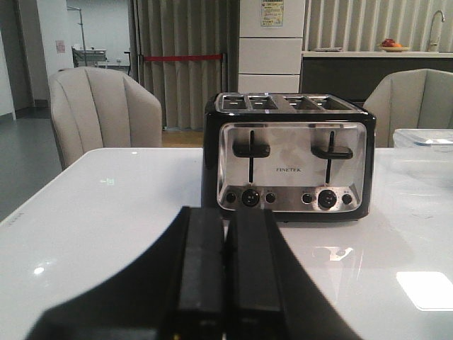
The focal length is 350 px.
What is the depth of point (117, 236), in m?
0.505
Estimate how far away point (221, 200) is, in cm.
52.2
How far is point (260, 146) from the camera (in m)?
0.499
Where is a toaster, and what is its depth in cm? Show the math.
Position in the image: (291, 155)
Edge pixels: (204, 153), (372, 160)
Size in pixels = sqrt((372 - 204)**2 + (160 - 153)**2) = 168 px
Actual size ~ 24.6 cm
Depth = focal length * actual size / size in pixels = 350 * 24.6 / 168 = 51.2 cm
